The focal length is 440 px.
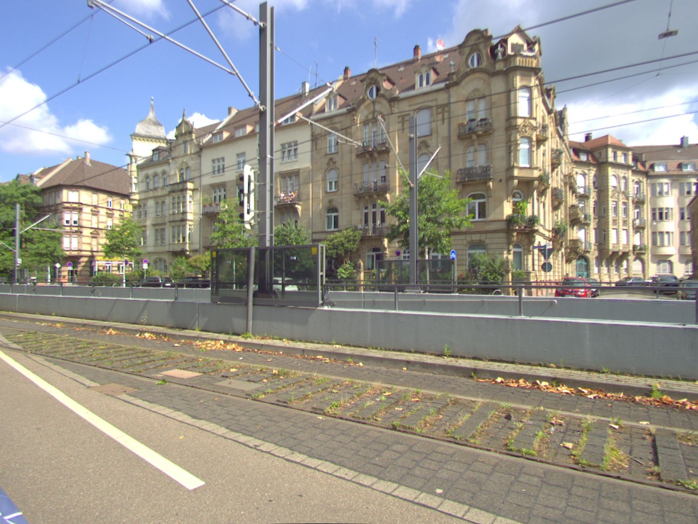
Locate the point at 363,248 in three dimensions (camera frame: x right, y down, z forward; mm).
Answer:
(1225, -1188, 38470)

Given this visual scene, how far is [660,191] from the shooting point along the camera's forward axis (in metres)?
67.1

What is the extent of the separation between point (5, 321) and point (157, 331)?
27.1 feet

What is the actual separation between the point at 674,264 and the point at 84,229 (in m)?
91.0

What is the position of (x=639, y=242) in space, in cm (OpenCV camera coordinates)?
(4269, -281, 6685)

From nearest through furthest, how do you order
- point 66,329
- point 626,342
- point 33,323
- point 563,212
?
point 626,342
point 66,329
point 33,323
point 563,212

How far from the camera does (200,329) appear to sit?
9908mm

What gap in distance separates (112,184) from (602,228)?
79.6m

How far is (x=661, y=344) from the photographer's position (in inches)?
218

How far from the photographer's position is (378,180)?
1501 inches

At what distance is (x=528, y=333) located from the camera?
6.31 meters

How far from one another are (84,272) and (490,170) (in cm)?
6497

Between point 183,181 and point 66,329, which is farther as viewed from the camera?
point 183,181

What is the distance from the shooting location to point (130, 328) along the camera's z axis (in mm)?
11023

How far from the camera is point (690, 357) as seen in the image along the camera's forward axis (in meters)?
5.40

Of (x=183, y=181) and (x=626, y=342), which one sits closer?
(x=626, y=342)

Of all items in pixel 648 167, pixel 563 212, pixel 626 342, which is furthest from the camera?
pixel 648 167

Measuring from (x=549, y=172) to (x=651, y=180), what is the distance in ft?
123

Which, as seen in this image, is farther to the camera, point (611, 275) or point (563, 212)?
point (611, 275)

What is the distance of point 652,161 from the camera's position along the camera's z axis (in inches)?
2707

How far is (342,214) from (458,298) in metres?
26.0

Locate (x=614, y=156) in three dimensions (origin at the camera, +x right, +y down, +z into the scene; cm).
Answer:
(3684, -1437, 6306)

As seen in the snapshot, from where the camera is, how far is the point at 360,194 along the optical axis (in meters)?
38.9
